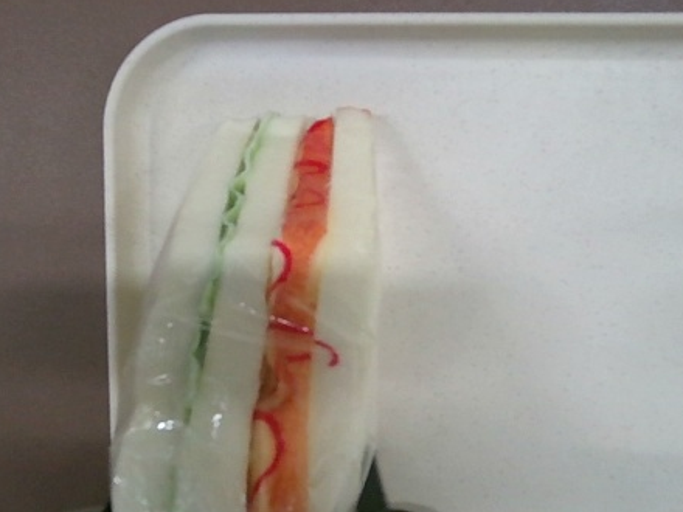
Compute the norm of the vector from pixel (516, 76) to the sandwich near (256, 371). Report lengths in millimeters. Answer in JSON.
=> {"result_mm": 126}
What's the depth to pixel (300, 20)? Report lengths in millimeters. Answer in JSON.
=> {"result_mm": 190}
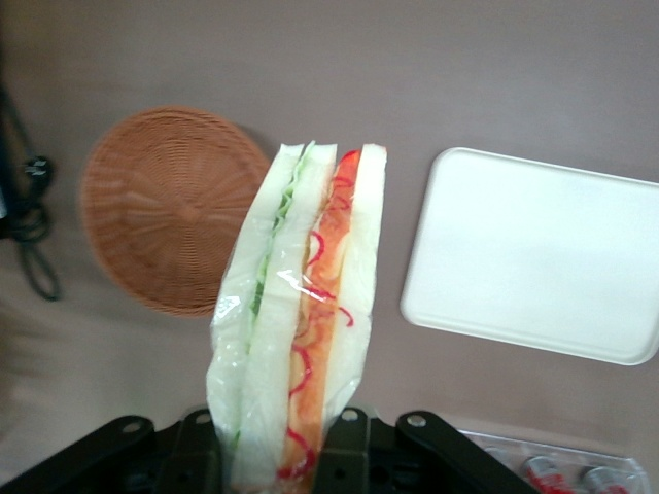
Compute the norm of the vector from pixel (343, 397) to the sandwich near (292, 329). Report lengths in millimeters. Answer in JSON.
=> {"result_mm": 26}
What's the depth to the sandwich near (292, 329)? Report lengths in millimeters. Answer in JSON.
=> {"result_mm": 122}
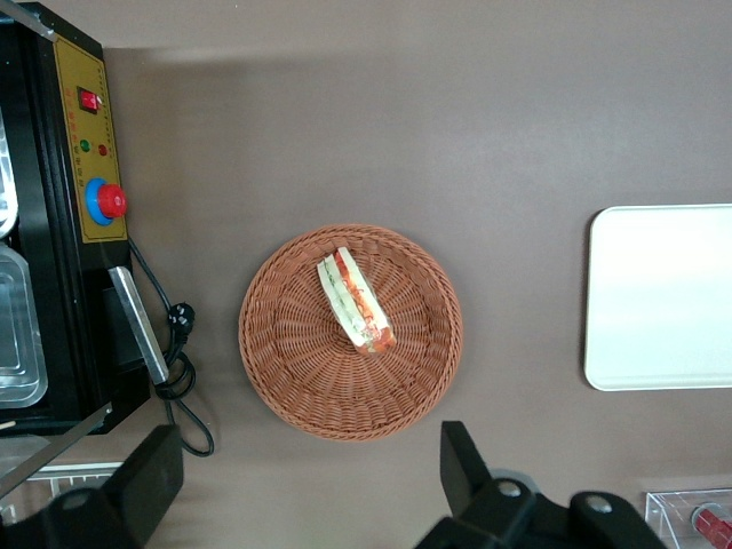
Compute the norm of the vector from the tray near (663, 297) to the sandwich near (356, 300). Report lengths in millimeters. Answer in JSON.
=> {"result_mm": 446}
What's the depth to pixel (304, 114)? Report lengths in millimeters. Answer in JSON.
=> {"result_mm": 593}
